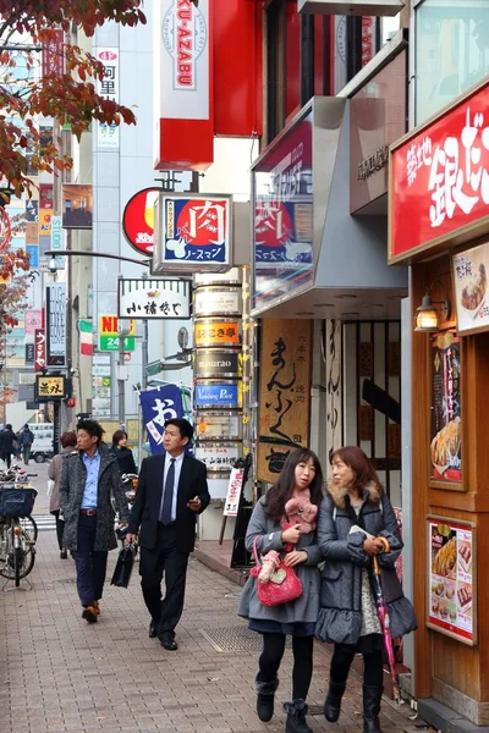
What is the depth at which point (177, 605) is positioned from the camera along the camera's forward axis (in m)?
10.1

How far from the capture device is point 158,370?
1067 inches

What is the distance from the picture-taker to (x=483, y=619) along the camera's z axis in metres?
7.11

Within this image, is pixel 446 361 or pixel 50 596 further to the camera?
pixel 50 596

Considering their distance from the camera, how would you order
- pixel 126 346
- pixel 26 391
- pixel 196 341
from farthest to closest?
pixel 26 391
pixel 126 346
pixel 196 341

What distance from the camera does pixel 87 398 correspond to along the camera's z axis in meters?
53.0

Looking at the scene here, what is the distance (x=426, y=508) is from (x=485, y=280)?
178 cm

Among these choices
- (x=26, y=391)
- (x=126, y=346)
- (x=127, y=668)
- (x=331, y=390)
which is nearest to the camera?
(x=127, y=668)

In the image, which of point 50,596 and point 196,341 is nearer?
point 50,596

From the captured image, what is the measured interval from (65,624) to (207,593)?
2627mm

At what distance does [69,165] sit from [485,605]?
7769mm

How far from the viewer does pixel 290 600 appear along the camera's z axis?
7078mm

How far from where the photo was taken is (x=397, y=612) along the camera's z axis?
23.1 ft

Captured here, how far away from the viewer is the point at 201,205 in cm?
1523

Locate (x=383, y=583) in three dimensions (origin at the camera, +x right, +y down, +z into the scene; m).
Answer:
(0.83, 1.30, 6.98)

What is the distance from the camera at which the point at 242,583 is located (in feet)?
46.2

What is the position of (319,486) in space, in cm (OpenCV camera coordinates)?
(48, 76, 738)

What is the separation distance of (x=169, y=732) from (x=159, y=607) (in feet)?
10.4

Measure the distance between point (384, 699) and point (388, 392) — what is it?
5.05 m

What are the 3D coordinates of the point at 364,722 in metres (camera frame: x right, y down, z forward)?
(0.73, 2.16, 7.09)

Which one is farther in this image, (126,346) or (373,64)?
(126,346)

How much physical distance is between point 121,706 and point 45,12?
562 cm

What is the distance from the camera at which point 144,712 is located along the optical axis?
783cm
